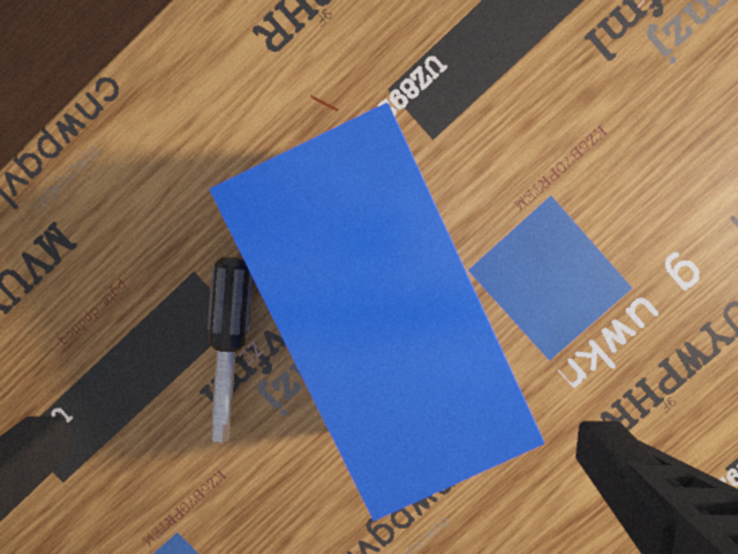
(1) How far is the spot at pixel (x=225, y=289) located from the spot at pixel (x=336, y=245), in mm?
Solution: Roughly 97 mm.
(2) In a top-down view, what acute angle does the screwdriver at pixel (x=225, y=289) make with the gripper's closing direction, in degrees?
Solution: Roughly 85°.
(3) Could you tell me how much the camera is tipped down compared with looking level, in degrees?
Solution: Roughly 85°.
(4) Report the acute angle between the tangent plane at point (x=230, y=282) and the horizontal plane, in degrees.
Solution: Roughly 6°.
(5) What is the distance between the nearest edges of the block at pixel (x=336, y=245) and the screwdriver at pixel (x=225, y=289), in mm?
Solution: Roughly 19 mm.
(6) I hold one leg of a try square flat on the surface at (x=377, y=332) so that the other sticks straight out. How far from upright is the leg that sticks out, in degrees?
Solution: Roughly 0°.
